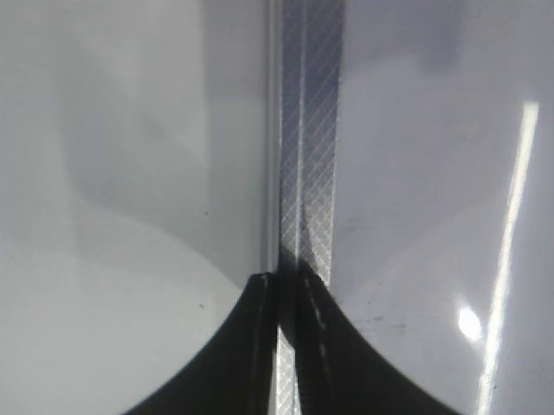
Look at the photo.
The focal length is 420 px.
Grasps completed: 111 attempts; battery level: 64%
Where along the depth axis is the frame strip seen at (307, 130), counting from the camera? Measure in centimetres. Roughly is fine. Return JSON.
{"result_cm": 10}

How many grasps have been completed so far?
111 grasp attempts have been completed so far.

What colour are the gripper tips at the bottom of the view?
Black or very dark

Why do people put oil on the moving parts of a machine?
Oil reduces friction, so the parts move smoothly and wear out more slowly.

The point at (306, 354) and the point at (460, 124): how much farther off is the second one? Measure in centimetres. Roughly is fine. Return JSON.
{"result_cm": 2}

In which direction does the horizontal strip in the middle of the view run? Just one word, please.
Vertically

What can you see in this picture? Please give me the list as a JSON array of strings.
["smooth shiny surface", "long narrow strip", "gripper tips", "streak of reflected light", "small bright spot"]

